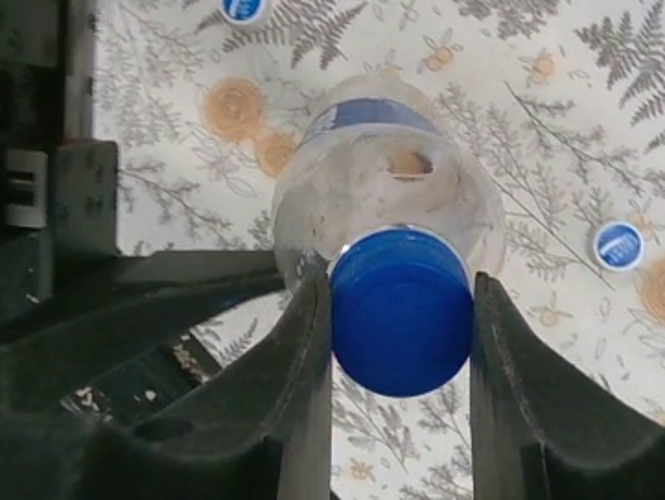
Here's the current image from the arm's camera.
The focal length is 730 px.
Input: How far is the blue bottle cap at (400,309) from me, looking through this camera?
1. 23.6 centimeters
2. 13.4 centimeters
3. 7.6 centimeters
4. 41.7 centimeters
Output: 2
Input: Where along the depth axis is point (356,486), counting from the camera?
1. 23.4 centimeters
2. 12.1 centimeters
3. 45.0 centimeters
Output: 3
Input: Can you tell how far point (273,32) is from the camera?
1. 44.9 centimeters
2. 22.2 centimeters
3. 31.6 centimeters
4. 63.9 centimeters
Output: 1
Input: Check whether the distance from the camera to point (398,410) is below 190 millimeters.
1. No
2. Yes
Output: 1
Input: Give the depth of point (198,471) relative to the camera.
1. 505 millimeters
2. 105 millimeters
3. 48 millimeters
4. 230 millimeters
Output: 3
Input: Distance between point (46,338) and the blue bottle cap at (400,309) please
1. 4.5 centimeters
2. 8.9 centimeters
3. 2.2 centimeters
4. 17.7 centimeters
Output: 2
